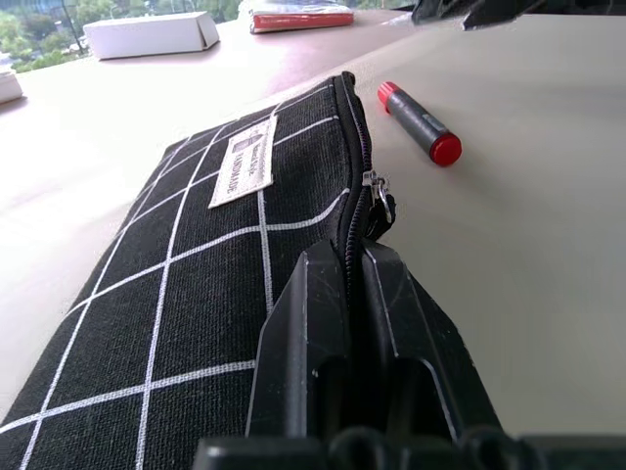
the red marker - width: 1.4 cm
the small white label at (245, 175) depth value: 14.6 cm
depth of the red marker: 19.7 cm
